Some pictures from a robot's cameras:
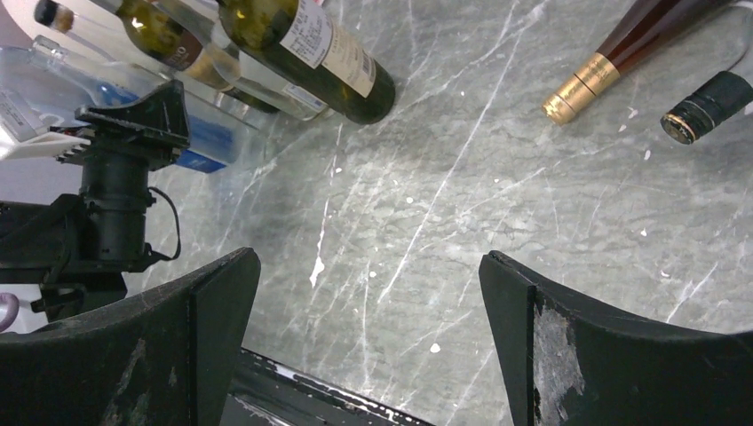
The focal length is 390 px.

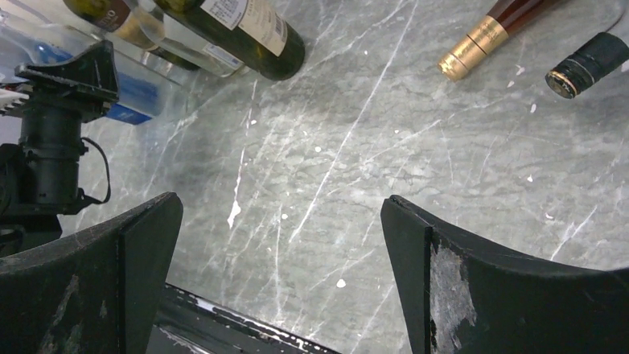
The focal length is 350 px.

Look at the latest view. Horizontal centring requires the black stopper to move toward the left.
